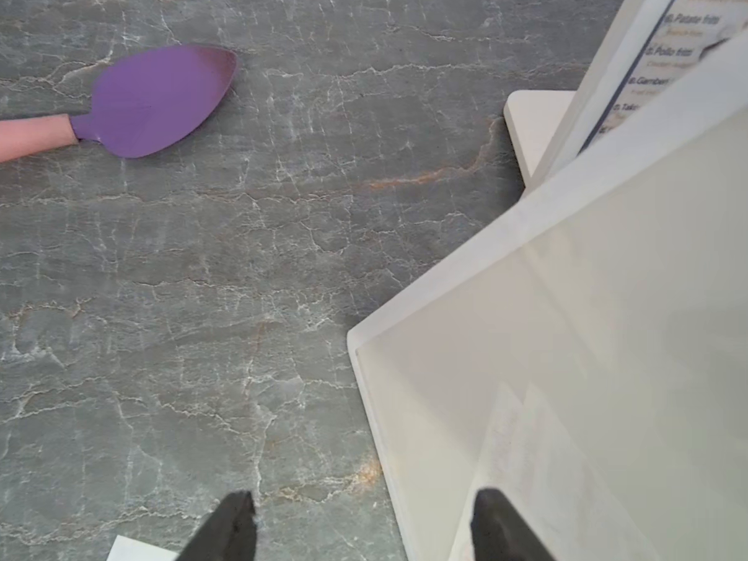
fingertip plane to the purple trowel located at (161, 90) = 0.244 metres.
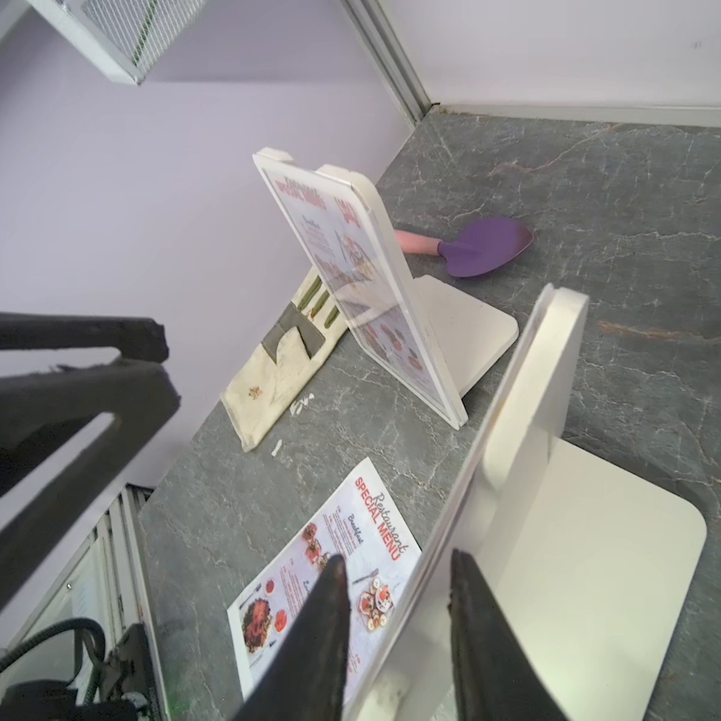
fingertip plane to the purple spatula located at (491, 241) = 0.356 metres.
